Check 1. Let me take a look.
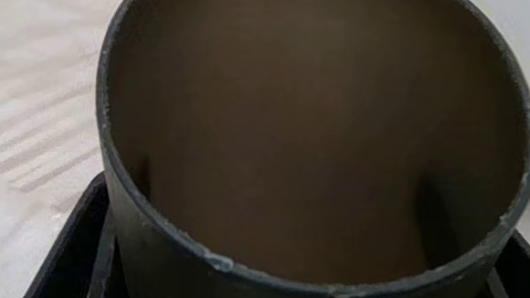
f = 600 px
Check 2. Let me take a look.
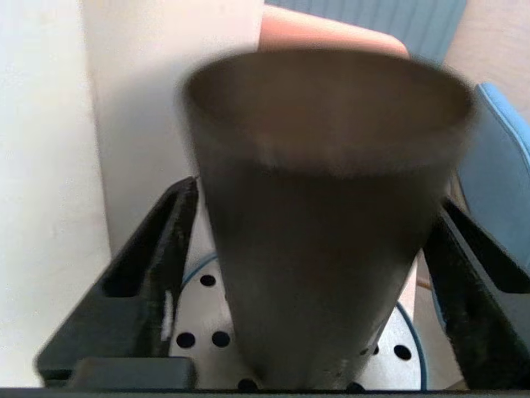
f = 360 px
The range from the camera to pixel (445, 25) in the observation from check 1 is 113 millimetres.
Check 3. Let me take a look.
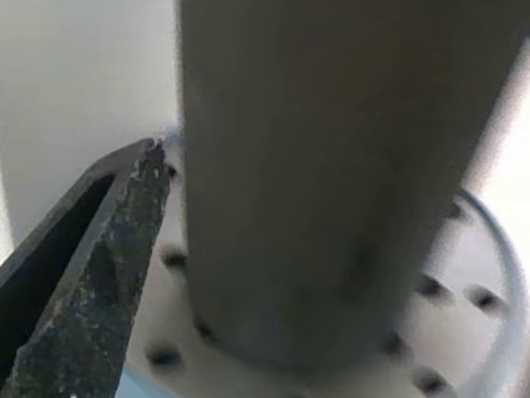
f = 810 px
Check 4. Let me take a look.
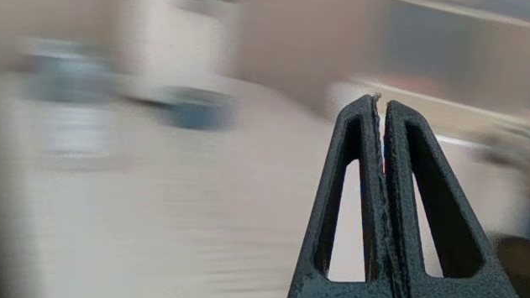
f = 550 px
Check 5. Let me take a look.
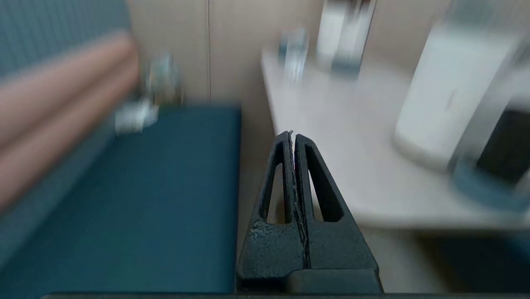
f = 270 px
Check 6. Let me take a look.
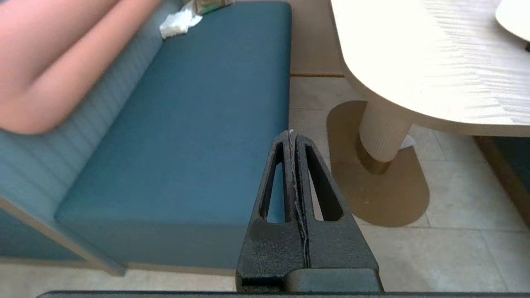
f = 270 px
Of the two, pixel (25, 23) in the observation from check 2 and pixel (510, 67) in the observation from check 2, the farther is pixel (510, 67) in the observation from check 2.
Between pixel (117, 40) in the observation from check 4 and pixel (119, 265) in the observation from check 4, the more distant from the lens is pixel (117, 40) in the observation from check 4.
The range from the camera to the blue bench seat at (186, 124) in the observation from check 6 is 777 millimetres.
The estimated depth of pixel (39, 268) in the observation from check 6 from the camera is 992 millimetres.
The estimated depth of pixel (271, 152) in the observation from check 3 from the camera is 167 millimetres.
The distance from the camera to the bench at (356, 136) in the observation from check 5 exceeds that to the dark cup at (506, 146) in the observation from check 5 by 227 millimetres.
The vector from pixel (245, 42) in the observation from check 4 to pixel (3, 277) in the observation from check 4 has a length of 913 millimetres.
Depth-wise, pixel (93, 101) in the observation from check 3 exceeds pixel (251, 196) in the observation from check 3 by 46 millimetres.
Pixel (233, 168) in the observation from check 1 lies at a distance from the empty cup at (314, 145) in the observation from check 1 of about 20 millimetres.
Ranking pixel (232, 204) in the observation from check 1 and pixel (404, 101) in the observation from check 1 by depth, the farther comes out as pixel (232, 204) in the observation from check 1.
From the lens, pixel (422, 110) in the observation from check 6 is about 351 millimetres away.
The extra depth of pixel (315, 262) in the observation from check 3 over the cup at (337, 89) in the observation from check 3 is 35 millimetres.
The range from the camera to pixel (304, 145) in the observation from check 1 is 145 millimetres.
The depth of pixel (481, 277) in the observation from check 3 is 245 millimetres.
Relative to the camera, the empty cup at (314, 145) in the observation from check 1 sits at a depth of 144 millimetres.
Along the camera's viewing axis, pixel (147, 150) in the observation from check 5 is 1059 millimetres out.
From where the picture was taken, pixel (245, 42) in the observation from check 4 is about 1585 millimetres away.
